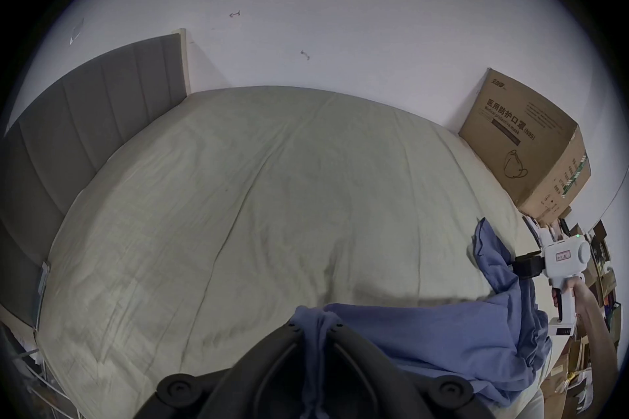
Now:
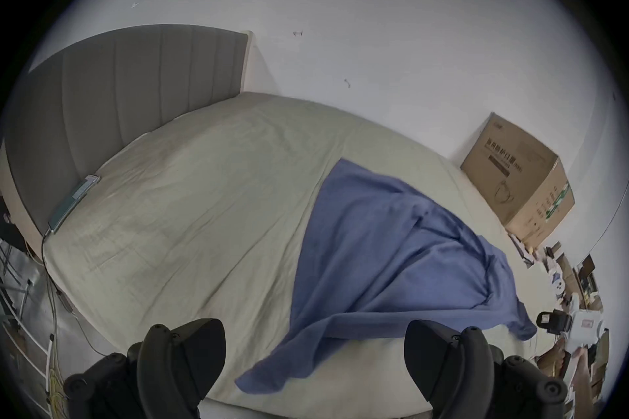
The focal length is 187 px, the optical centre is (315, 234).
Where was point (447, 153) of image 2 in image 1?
[442, 119]
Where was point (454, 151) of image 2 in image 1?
[450, 115]
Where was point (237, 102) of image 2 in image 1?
[176, 111]
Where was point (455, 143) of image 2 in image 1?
[449, 107]
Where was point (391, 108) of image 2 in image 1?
[364, 75]
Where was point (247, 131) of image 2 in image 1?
[160, 164]
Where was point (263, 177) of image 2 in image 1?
[155, 251]
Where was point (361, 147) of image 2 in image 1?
[314, 140]
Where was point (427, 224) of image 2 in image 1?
moved
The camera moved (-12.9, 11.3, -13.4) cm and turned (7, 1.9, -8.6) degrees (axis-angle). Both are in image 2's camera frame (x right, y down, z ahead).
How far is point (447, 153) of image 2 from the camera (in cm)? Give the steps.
Match in image 1: (442, 119)
Lens distortion: too large to triangulate
Estimated depth ≈ 98.5 cm
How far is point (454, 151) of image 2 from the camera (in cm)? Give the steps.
Match in image 1: (450, 115)
Lens distortion: too large to triangulate
Estimated depth ≈ 95.9 cm
